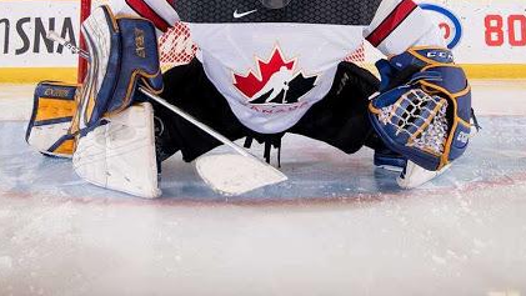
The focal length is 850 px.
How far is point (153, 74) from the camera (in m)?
3.186
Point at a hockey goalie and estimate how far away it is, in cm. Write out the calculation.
Location: (265, 55)
Edges: (29, 130), (449, 51)
Size in the image = sqrt((449 - 29)**2 + (130 - 51)**2) = 427 px
True size ~ 158.8 cm
Depth = focal length * true size / size in the image = 850 * 158.8 / 427 = 316.1 cm
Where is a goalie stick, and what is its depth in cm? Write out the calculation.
Location: (208, 164)
Edges: (50, 31), (260, 186)
Size in the image = sqrt((260 - 50)**2 + (186 - 31)**2) = 261 px
True size ~ 94.4 cm
Depth = focal length * true size / size in the image = 850 * 94.4 / 261 = 307.4 cm
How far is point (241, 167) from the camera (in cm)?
308.5
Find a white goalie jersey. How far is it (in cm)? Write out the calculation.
Location: (274, 38)
Edges: (111, 8), (441, 40)
Size in the image = sqrt((441 - 111)**2 + (40 - 8)**2) = 332 px
True size ~ 122.6 cm
Depth = focal length * true size / size in the image = 850 * 122.6 / 332 = 313.9 cm
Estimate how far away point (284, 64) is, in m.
3.119
